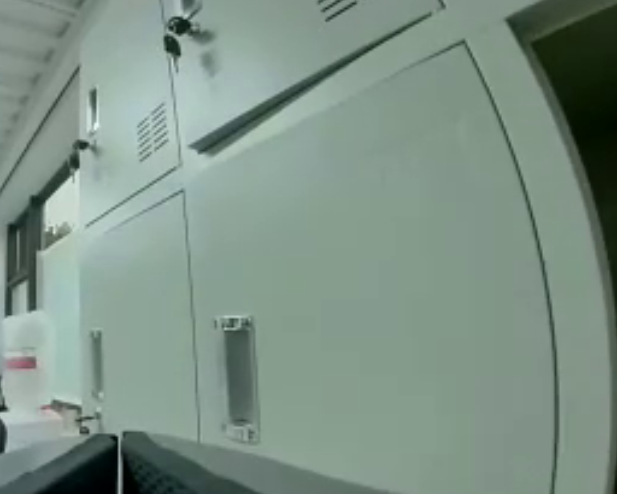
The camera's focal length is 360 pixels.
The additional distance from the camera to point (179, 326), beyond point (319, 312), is 0.09 m.
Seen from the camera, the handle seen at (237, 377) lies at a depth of 0.31 m.
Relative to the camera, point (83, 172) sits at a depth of 0.55 m.
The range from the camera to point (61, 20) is 1.48 m.
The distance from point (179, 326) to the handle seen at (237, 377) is 0.10 m.
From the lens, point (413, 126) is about 0.26 m away.
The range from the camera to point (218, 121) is 0.35 m.
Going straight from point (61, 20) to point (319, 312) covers 2.16 m.
